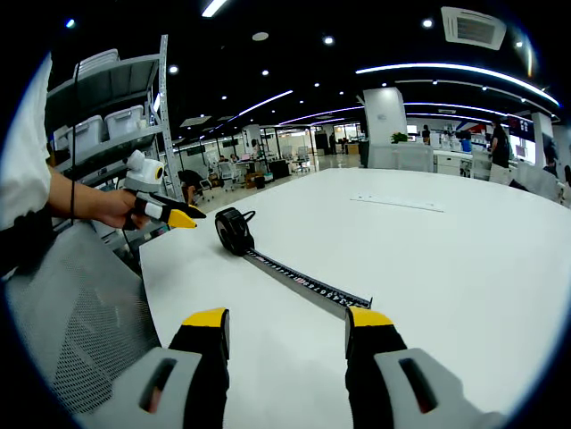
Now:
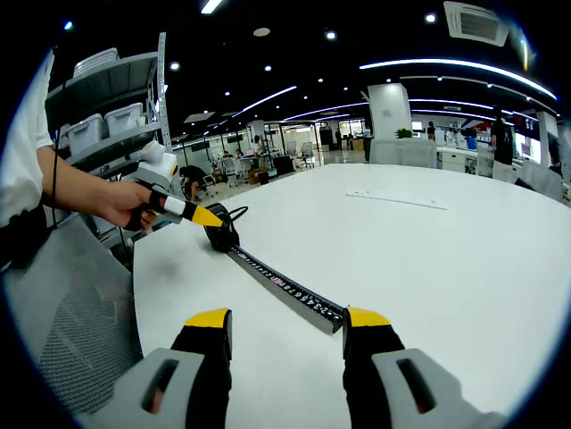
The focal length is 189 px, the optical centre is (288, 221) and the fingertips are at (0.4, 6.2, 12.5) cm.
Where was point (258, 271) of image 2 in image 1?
[279, 272]
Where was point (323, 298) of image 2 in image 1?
[347, 294]
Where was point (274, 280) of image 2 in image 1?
[297, 280]
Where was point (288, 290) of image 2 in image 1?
[313, 289]
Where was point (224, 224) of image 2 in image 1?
[240, 228]
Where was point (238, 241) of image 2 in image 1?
[253, 244]
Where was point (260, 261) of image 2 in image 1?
[279, 263]
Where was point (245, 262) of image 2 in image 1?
[264, 264]
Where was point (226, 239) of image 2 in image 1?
[241, 243]
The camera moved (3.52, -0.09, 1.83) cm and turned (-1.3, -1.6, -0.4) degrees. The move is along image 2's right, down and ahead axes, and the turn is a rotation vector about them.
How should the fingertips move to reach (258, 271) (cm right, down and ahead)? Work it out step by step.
Same point in image 1: (279, 272)
Lens distortion: small
With the camera's turn undone = (279, 272) rotated by (1.3, 1.6, 0.4) degrees = (284, 267)
Disparity in x = 284 − 258 = 26 px
Pixels from centre = 284 − 288 = -4 px
Depth = (focal length × move right − pixels from centre × move ahead) / disparity = (189 × 3.52 − (-4) × 1.83) / 26 = (665.28 − (-7.32)) / 26 = 672.6 / 26 = 25.9 cm
Right of the camera ≈ -4.3 cm
Down from the camera ≈ 7.1 cm
From the fingertips = (right, down, depth) − fingertips = (-4.3, 7.1, 25.9) − (0.4, 6.2, 12.5) = (-4.7, 0.9, 13.4) cm
Between the fingers? no
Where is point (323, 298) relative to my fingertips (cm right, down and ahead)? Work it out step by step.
Same point in image 1: (347, 294)
Lens distortion: too large to triangulate
Depth ≈ 18.5 cm
Right of the camera ≈ 3.7 cm
Down from the camera ≈ 8.2 cm
From the fingertips = (right, down, depth) − fingertips = (3.7, 8.2, 18.5) − (0.4, 6.2, 12.5) = (3.3, 2.0, 6.0) cm
Between the fingers? no
